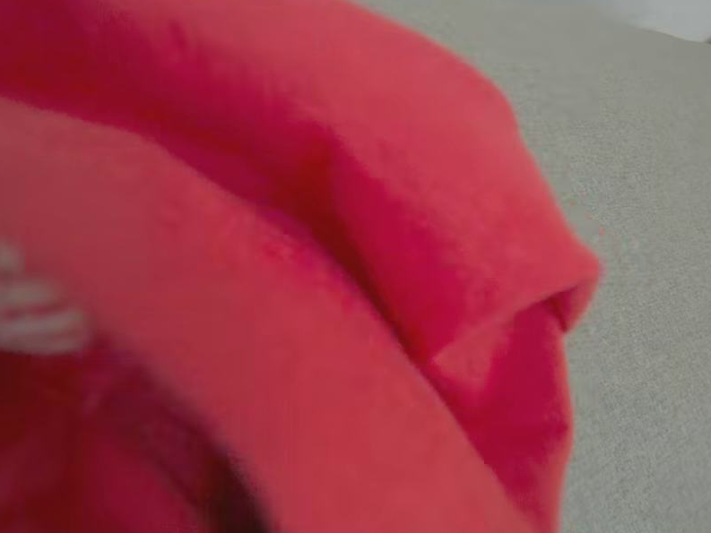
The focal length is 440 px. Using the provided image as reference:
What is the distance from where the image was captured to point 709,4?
0.61m

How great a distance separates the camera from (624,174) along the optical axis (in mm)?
246

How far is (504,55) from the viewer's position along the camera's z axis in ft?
0.83

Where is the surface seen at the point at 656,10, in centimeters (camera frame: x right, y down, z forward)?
(41.3, -35.3, 60.1)

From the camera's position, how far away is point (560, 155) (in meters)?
0.23

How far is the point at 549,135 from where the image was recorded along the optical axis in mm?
237

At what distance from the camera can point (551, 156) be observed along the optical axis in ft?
0.76

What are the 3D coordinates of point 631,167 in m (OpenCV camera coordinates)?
(0.159, -0.058, 0.251)

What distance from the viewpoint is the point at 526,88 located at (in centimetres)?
24.6

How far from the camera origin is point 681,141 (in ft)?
0.89

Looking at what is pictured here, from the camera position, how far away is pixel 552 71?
261 mm
